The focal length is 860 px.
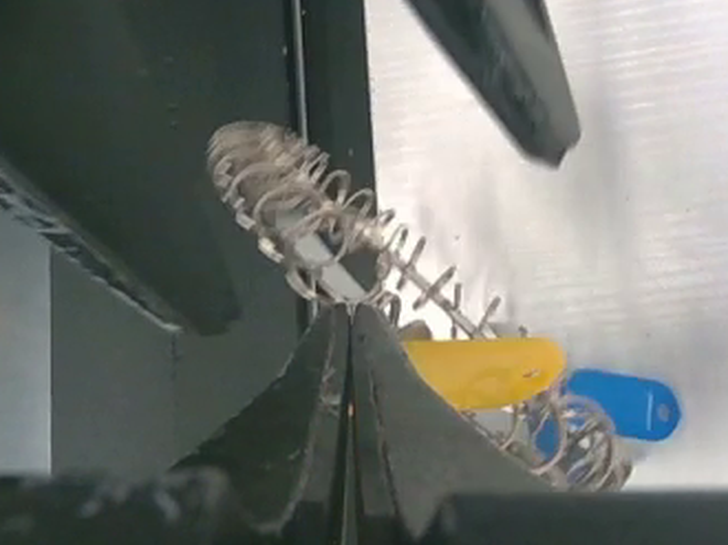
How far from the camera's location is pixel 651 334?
325mm

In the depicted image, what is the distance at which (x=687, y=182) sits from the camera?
32.4cm

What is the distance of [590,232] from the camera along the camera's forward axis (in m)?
0.334

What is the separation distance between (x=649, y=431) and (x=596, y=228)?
0.258ft

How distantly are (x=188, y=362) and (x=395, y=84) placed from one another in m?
0.152

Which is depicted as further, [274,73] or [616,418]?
[274,73]

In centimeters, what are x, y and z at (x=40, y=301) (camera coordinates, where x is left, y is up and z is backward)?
(15.6, -1.4, -41.5)

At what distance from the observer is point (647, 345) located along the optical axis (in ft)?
1.066

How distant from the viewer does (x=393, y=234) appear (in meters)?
0.353

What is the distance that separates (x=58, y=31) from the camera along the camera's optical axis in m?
0.126

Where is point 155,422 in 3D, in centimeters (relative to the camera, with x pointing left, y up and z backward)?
(9.3, -6.7, -38.8)

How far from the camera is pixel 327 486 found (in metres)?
0.080

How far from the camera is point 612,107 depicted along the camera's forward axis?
336 mm

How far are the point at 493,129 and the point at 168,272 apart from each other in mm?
244

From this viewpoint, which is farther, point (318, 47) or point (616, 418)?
point (318, 47)

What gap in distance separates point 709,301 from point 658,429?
52 mm

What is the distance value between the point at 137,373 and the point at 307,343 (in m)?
0.284

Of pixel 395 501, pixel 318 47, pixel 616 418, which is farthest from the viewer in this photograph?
pixel 318 47

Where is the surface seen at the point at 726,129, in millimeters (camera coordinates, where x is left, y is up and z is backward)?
(-136, 54, -321)

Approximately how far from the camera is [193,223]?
13.6 cm

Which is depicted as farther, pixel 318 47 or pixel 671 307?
pixel 318 47

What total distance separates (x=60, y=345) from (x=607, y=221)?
0.836 ft

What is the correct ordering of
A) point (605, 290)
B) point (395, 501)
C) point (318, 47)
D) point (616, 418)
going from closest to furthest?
1. point (395, 501)
2. point (616, 418)
3. point (605, 290)
4. point (318, 47)
